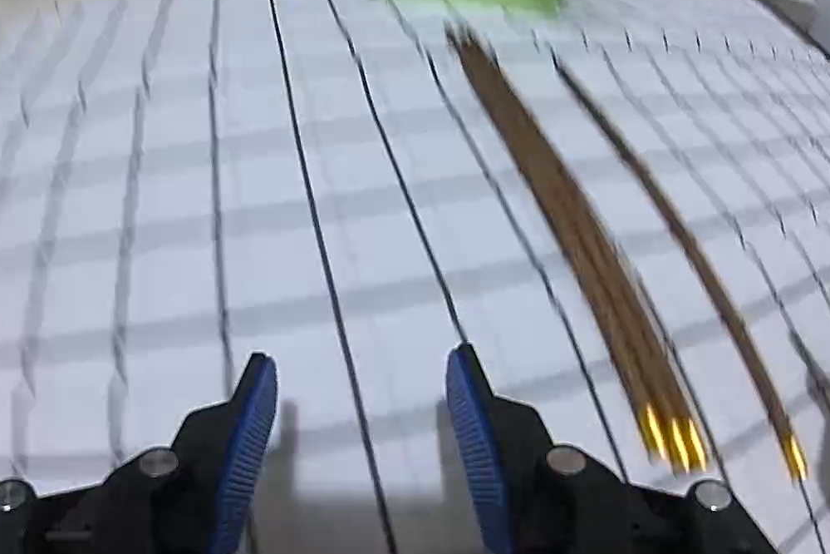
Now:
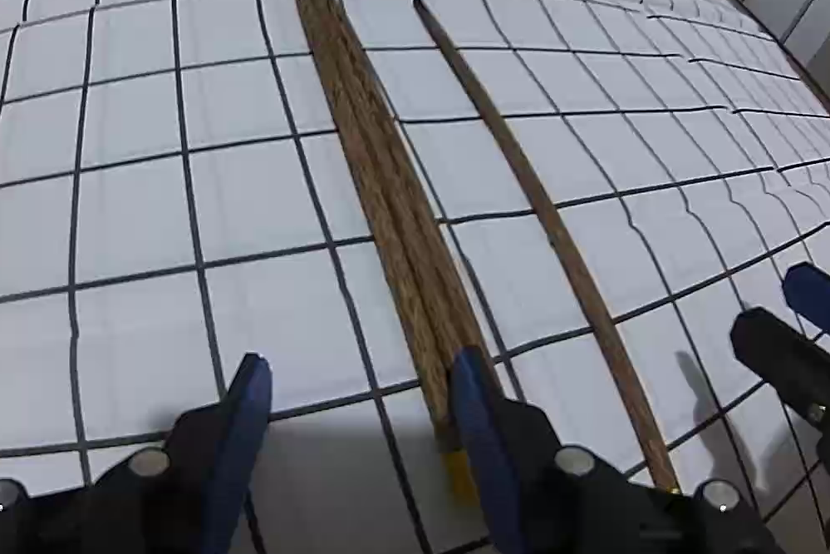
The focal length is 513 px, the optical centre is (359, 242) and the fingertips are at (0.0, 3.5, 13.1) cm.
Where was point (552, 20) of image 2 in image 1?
[660, 70]
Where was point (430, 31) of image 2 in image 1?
[573, 86]
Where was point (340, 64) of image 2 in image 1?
[513, 119]
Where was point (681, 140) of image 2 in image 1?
[770, 167]
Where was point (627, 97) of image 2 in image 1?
[725, 133]
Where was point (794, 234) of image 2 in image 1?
out of view
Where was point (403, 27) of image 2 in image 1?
[551, 85]
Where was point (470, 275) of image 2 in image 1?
[640, 289]
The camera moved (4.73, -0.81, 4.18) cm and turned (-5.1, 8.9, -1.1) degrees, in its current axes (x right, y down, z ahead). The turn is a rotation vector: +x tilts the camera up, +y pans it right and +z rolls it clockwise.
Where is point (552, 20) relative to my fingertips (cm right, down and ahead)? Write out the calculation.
Same point in image 1: (660, 70)
Lens distortion: too large to triangulate
Estimated depth ≈ 25.8 cm
Right of the camera ≈ 11.0 cm
Down from the camera ≈ -12.7 cm
Offset = (right, down, depth) − fingertips = (11.0, -12.7, 25.8) − (0.0, 3.5, 13.1) = (11.0, -16.2, 12.7) cm
Is that point where the fingertips would close? no
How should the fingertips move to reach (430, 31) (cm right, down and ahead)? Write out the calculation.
Same point in image 1: (573, 86)
Lens distortion: too large to triangulate
Estimated depth ≈ 22.8 cm
Right of the camera ≈ 3.4 cm
Down from the camera ≈ -10.1 cm
Offset = (right, down, depth) − fingertips = (3.4, -10.1, 22.8) − (0.0, 3.5, 13.1) = (3.4, -13.6, 9.7) cm
Is that point where the fingertips would close? no
